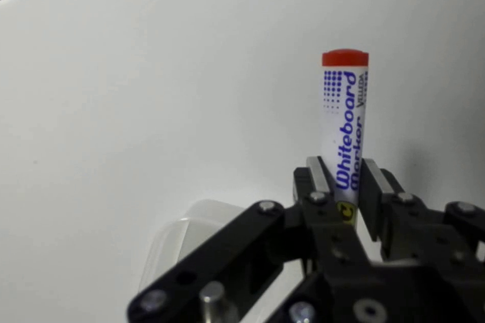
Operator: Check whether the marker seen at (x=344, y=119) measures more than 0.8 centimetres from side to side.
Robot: yep
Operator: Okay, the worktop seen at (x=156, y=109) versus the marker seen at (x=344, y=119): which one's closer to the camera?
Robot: The marker, it seems.
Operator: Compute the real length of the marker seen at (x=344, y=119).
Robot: around 6.5 centimetres
